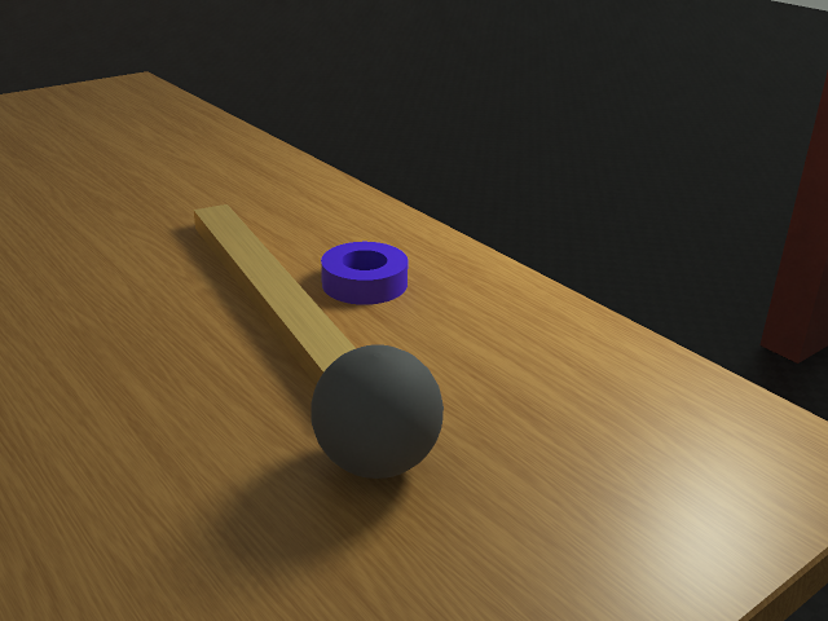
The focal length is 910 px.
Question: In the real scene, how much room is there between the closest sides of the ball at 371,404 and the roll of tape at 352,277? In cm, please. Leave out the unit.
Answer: 13.7

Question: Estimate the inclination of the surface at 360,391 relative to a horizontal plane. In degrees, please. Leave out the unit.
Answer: 39

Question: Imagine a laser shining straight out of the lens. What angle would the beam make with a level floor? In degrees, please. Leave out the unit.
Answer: 29

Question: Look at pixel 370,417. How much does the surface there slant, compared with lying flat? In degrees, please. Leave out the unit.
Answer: 61

